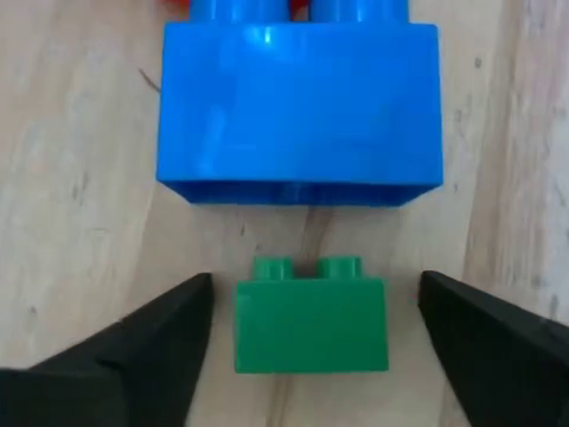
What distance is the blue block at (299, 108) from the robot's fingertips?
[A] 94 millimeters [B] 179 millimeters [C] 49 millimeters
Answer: C
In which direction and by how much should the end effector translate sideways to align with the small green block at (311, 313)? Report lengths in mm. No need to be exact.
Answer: Left 3 millimeters.
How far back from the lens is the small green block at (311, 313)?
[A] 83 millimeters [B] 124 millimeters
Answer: A
